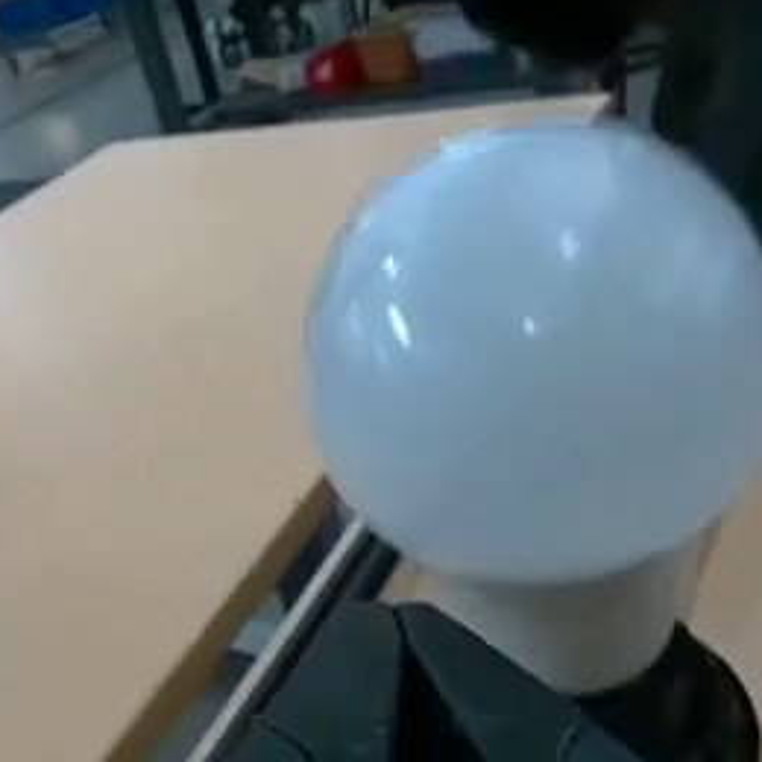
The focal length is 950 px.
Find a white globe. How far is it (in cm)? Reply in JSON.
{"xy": [549, 326], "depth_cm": 10.9}
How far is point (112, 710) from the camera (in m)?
0.45
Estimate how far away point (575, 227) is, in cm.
11.3
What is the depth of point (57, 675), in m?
0.48
